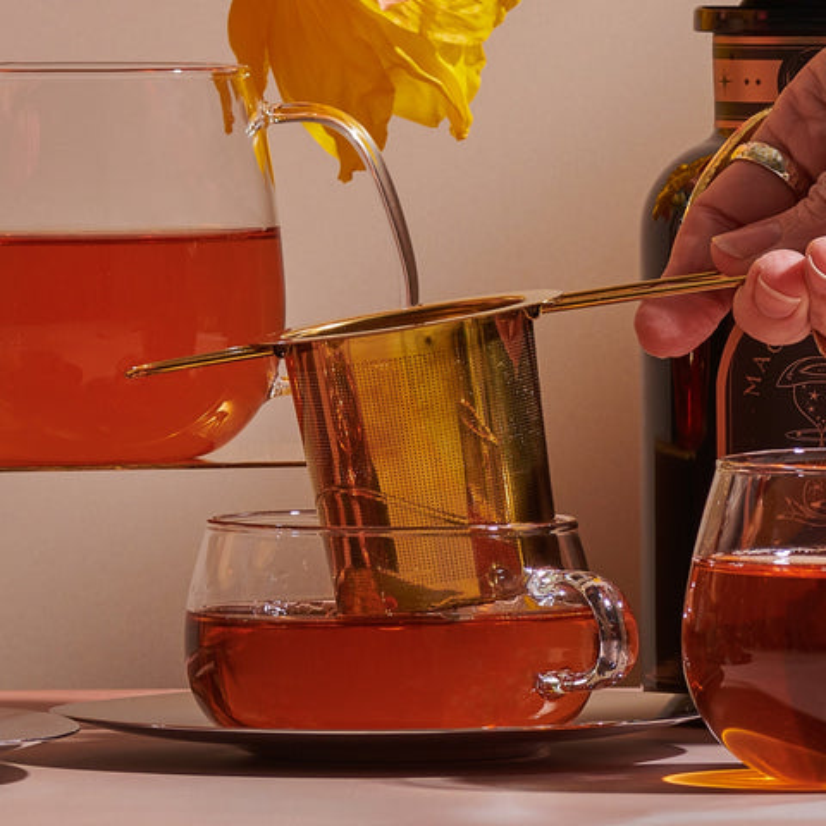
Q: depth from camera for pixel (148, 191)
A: 74.4cm.
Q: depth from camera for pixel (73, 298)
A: 73.8cm.
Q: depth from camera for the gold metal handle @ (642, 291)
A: 73.0cm.
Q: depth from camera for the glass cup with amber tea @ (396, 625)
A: 72.5cm.
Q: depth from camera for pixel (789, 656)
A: 68.3cm.
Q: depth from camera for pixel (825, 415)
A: 86.8cm.
